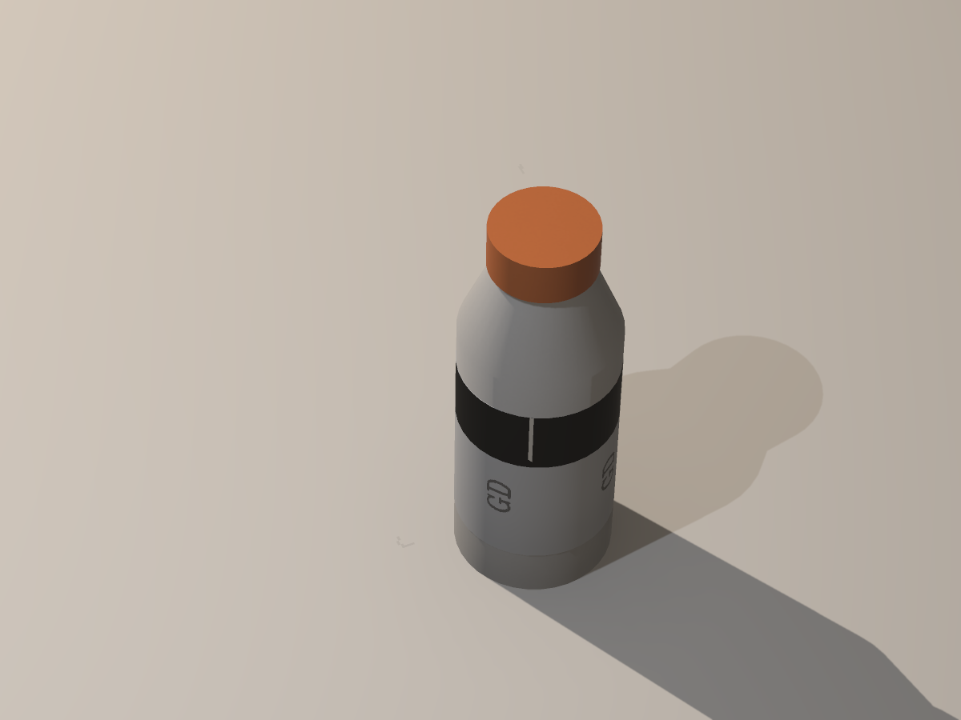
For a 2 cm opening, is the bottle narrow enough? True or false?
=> false
